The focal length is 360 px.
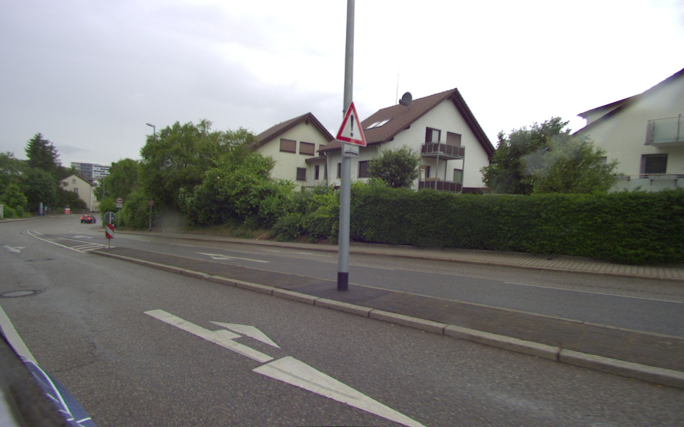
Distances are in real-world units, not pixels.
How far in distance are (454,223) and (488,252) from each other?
168cm

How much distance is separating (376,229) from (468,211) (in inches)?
177

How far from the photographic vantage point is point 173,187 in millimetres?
30632

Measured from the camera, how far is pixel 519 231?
12860mm

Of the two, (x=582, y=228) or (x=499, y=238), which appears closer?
(x=582, y=228)

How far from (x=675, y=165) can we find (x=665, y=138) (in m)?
1.73

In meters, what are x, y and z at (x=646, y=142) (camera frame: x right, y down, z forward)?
(17.09, -3.75, 19.60)

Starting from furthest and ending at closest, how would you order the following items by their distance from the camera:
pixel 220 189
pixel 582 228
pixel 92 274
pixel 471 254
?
pixel 220 189 > pixel 471 254 > pixel 582 228 > pixel 92 274

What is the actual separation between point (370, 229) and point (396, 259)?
3.72 metres

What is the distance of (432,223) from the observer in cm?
1503

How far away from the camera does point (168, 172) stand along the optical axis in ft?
101

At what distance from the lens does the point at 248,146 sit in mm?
29113

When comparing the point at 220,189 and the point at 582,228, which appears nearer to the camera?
the point at 582,228

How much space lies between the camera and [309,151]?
41.1m

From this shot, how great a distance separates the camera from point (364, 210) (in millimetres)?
17256

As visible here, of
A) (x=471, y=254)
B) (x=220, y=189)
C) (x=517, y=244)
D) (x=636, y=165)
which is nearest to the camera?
(x=517, y=244)

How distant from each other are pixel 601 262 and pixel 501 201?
11.9ft

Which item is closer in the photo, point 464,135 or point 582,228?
point 582,228

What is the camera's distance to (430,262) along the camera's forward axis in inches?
488

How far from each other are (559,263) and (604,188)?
13.1 feet

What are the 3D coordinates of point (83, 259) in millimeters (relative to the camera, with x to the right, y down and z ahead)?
(-8984, 1622, 12628)

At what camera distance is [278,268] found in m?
10.4

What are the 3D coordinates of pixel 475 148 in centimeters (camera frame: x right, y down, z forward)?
(1271, -570, 3258)
